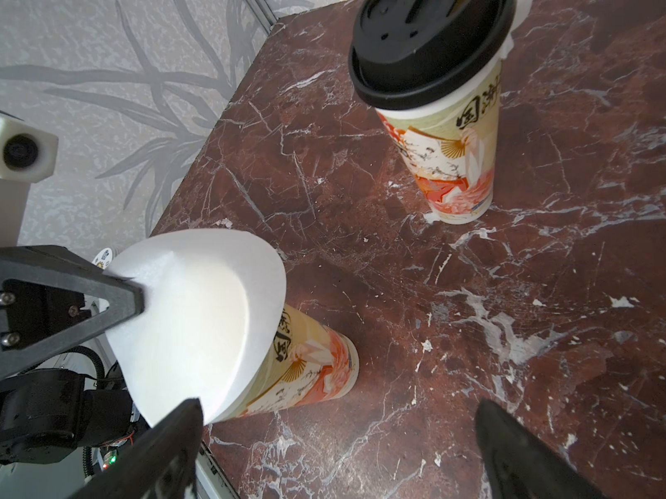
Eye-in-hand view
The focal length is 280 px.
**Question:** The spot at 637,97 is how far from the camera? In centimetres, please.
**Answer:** Approximately 24.5 cm.

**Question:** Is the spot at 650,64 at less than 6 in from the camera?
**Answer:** Nope

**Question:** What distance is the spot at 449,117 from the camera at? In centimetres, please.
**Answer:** Maybe 16.0 cm.

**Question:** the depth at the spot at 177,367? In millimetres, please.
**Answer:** That's 148 mm.

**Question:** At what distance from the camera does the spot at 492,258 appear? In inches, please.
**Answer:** It's about 10.1 in away.

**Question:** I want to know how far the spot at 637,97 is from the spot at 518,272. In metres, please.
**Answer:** Looks like 0.179 m.

